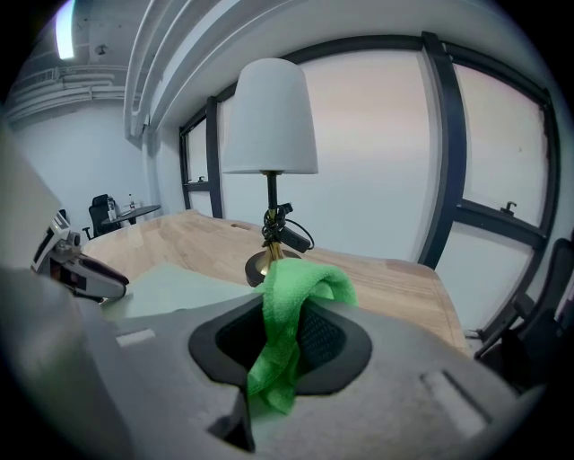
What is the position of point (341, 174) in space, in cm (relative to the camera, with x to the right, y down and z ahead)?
(28.9, -27.1, 62.9)

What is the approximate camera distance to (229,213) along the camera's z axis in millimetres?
1300

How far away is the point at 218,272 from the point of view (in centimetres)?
28.8

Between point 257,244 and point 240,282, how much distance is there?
0.168m

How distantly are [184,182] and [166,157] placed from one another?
0.455m

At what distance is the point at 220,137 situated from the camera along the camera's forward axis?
1.073 metres

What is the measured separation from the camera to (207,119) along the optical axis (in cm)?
98.0

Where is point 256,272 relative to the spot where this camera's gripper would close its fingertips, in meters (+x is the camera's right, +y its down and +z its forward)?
(-0.047, 0.035, 0.154)

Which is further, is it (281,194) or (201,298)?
(281,194)

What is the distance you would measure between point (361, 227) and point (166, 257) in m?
0.824

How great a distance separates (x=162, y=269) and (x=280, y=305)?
0.260 m

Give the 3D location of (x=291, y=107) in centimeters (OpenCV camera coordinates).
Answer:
(1.0, -15.3, 13.8)

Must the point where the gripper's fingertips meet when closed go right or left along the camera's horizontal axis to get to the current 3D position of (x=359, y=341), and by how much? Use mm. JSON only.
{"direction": "right", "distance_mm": 38}

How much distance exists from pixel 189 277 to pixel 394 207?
0.775 metres

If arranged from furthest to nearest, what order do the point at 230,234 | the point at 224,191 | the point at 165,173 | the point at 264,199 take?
the point at 165,173
the point at 224,191
the point at 264,199
the point at 230,234

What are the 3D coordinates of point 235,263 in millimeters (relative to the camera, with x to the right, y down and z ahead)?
(-122, 88, 323)

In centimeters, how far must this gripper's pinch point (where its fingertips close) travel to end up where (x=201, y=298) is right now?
12.3

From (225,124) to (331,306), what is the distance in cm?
144.7

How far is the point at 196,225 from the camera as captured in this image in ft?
1.945

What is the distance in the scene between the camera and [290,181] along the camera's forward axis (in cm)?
80.9

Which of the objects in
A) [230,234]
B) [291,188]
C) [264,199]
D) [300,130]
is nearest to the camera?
[300,130]

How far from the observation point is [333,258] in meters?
0.342

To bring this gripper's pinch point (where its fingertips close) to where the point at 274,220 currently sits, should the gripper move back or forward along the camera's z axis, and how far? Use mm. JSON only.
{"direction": "forward", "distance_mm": 130}

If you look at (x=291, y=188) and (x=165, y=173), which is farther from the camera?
(x=165, y=173)

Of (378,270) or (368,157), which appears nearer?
(378,270)

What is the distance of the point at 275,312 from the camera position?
0.073m

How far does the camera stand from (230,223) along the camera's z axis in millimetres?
615
